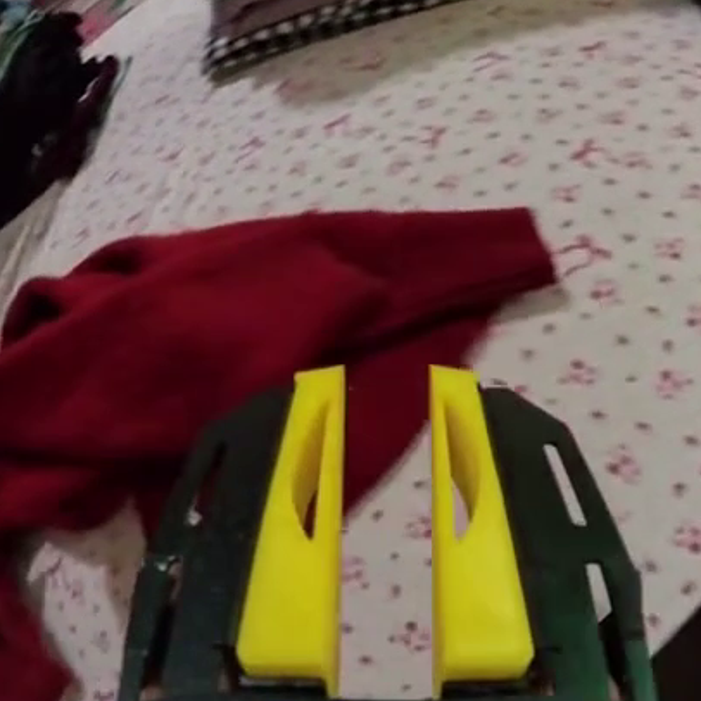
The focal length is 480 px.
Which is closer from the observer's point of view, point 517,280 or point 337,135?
point 517,280

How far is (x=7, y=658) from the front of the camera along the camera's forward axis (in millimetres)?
305

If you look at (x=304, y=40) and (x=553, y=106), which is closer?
(x=553, y=106)

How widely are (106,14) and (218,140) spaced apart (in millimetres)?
1377

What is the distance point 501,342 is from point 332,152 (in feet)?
0.74

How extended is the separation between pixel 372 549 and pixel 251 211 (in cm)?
28.8

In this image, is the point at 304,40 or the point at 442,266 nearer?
the point at 442,266

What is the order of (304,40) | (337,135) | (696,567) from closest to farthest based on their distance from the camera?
(696,567), (337,135), (304,40)

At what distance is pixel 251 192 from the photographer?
0.41 meters

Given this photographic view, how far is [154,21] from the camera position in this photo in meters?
0.75

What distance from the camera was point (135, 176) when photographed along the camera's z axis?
507 millimetres

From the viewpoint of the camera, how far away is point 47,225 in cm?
56.0

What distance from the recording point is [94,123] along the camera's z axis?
0.60 metres

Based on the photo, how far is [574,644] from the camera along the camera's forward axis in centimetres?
5.6

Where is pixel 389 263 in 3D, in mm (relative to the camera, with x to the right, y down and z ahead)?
(24, -54, 296)

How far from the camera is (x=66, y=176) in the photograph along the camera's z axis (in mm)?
587

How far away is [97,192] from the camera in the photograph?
1.743 feet

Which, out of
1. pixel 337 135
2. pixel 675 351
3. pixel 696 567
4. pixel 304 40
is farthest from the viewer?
pixel 304 40

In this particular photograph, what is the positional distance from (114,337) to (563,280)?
275 mm

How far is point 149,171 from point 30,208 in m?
0.27

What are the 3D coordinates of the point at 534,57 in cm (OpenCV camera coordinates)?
(15.3, -25.2, 35.2)

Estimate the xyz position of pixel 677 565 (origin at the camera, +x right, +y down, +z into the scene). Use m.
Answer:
(0.159, 0.103, 0.186)
